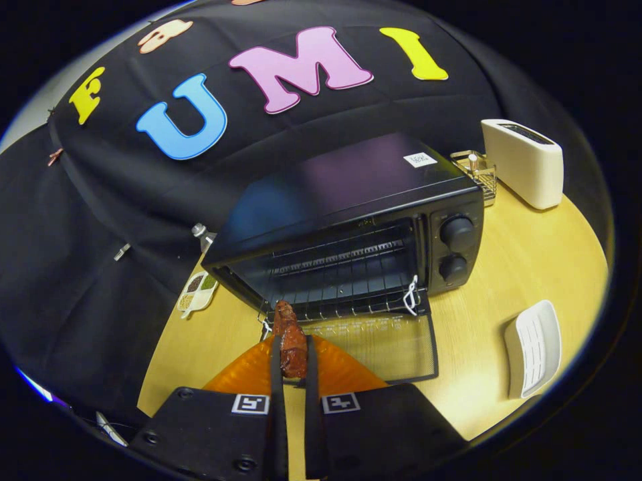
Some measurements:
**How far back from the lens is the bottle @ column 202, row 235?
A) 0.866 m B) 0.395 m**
B) 0.395 m

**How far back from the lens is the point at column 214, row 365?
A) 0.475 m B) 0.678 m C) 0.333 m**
C) 0.333 m

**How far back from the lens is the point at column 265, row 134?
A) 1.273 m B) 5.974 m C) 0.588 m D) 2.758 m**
C) 0.588 m

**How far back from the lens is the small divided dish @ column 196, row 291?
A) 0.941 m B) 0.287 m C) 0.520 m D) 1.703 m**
C) 0.520 m

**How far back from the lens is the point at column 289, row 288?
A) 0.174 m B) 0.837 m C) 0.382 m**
C) 0.382 m

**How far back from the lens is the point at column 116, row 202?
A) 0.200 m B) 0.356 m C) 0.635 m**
C) 0.635 m

